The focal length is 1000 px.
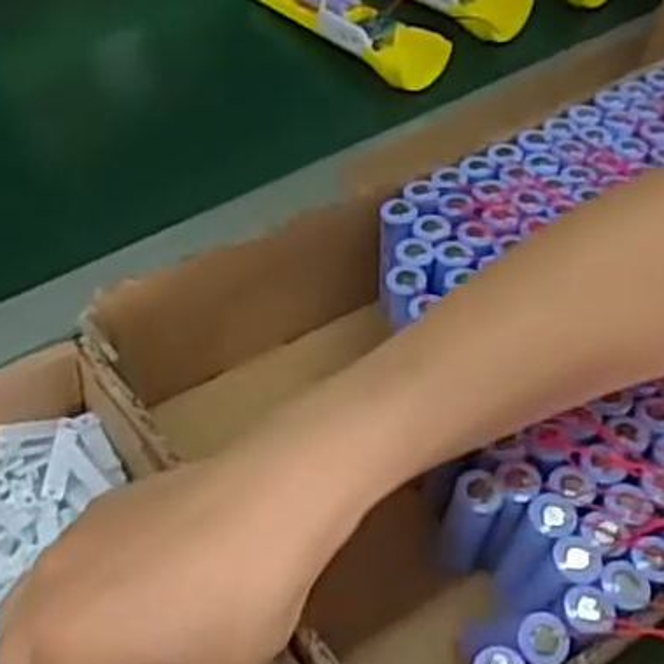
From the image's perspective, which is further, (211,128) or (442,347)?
(211,128)

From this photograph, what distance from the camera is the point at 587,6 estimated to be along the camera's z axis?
0.733 metres

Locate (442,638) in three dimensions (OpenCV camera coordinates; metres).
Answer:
(0.044, 0.124, 0.420)

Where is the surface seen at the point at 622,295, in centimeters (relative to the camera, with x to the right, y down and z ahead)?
(9.9, -1.3, 35.0)

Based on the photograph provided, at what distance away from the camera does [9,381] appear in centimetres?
41.1

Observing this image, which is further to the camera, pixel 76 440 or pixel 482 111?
pixel 482 111

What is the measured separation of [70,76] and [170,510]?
1.860ft

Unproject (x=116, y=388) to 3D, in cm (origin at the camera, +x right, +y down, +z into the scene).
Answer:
(-8.6, 2.2, 39.7)

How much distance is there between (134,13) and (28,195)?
175 mm

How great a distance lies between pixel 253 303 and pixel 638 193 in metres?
0.188

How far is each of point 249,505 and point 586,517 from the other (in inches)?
5.60

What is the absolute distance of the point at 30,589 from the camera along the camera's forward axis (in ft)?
1.041

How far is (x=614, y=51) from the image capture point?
2.273 feet

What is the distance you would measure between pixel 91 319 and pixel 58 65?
0.441m

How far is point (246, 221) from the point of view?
590mm

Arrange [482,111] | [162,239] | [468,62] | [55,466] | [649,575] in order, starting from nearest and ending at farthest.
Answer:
[649,575]
[55,466]
[162,239]
[482,111]
[468,62]

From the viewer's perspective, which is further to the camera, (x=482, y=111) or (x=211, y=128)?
(x=211, y=128)

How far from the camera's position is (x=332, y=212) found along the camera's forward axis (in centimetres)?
48.5

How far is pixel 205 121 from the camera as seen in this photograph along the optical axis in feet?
2.704

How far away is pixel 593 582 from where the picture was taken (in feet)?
1.216

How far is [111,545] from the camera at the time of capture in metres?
0.316

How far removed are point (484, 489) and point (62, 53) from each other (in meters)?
0.557

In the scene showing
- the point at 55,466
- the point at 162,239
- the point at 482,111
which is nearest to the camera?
the point at 55,466
